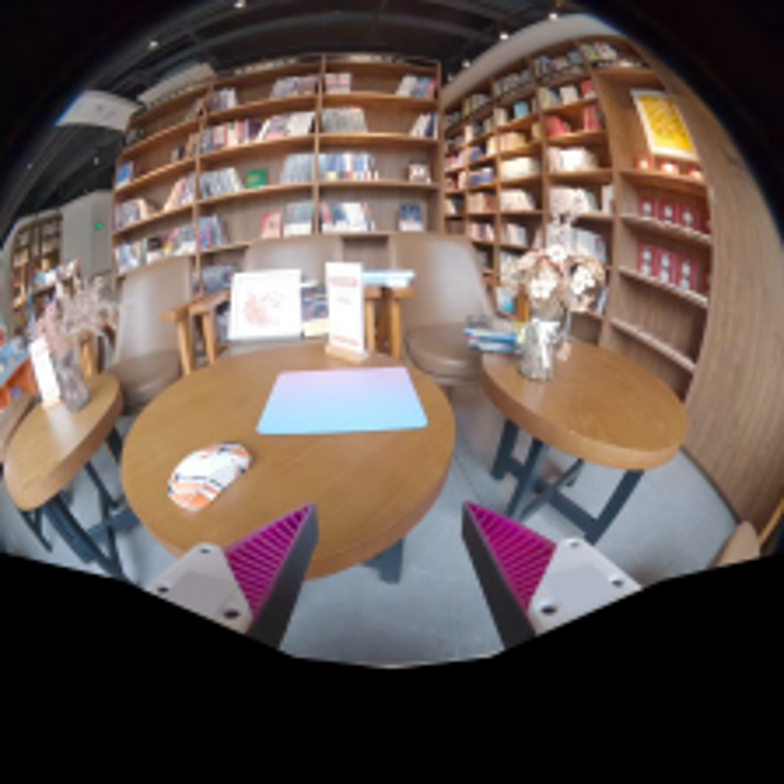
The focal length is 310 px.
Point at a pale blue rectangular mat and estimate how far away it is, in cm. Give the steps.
Position in the image: (344, 400)
Edges: (267, 400), (418, 400)
Size in the image = 418 − 267 = 151 px
Real size ≈ 26.3 cm
Distance = focal length × real size ÷ size in the image = 310 × 26.3 ÷ 151 = 54.0 cm
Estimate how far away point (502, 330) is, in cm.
75.2
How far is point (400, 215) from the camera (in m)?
1.932
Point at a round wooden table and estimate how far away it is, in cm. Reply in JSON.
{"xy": [351, 474], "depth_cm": 36.9}
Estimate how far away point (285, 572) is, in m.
0.095
